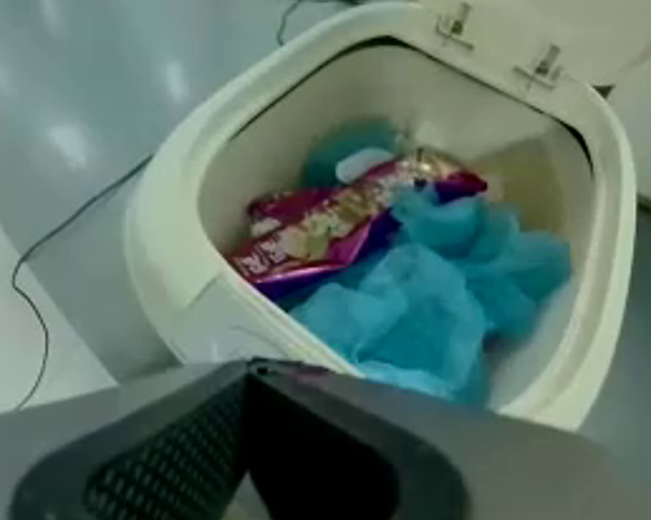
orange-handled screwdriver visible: false
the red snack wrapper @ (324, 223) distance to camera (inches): 11
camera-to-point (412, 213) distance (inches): 11
